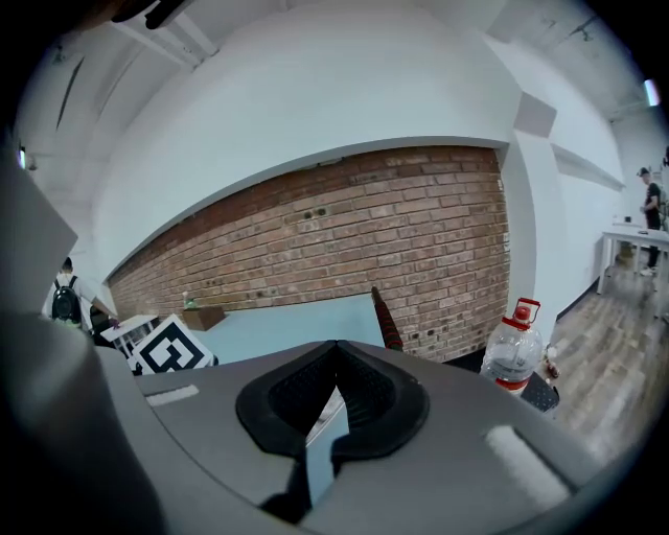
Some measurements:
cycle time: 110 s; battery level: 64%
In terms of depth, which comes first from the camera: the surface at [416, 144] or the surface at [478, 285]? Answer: surface at [416, 144]
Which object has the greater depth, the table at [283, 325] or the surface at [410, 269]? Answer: surface at [410, 269]
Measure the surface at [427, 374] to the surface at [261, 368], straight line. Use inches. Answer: 3.2
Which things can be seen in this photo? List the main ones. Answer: Gripper, light blue surface, plastic bottle, black-and-white marker, wall, tables, people
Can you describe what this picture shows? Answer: A wide-angle view from a gripper shows a bright indoor room with a pale blue surface ahead, a clear container to the right and people in the background.
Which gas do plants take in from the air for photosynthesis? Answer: Carbon dioxide
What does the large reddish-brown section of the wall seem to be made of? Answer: Brick
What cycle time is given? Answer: The cycle time is 110 seconds.
